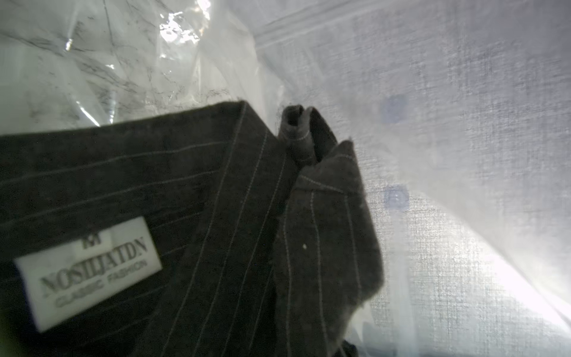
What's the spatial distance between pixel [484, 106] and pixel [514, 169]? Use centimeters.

16.6cm

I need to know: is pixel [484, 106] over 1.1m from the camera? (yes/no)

No

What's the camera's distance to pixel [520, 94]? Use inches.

18.4in

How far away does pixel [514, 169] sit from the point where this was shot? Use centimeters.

49.3cm

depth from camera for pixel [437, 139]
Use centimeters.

52.9cm

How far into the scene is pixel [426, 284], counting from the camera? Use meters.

0.598m

